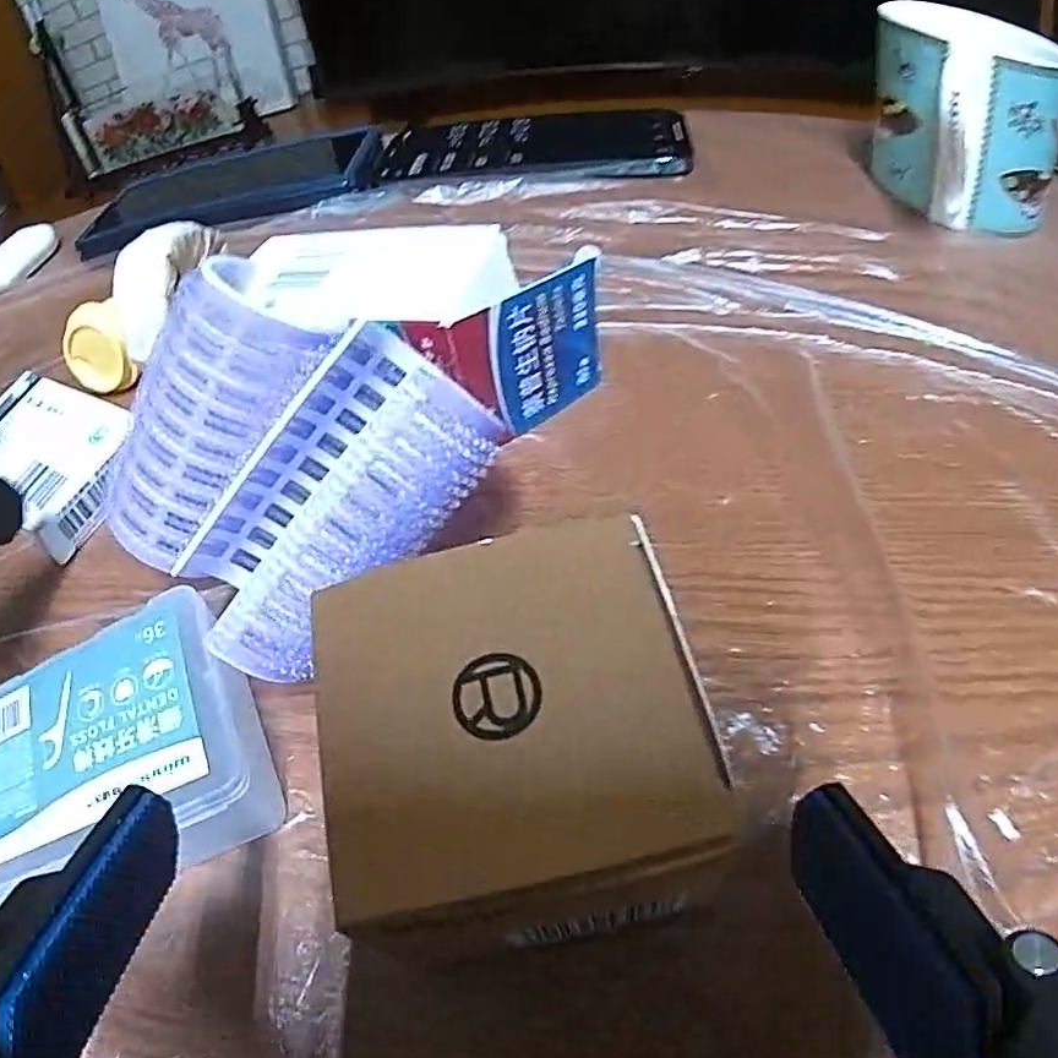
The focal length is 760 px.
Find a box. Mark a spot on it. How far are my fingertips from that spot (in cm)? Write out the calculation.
Where the fingertips would meet: at (497, 799), depth ≈ 12.9 cm
Box: at (522, 758), depth ≈ 10.3 cm
Ahead = object depth - fingertip depth = 10.3 - 12.9 = -2.6 cm
Right of the fingertips ≈ 0.3 cm
Down from the fingertips ≈ -1.3 cm
Straight-line distance = sqrt(ahead^2 + right^2 + down^2) = sqrt((-2.6)^2 + 0.3^2 + (-1.3)^2) = 2.9 cm
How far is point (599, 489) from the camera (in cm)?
18.9
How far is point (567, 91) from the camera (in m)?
1.099
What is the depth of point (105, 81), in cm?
128.5
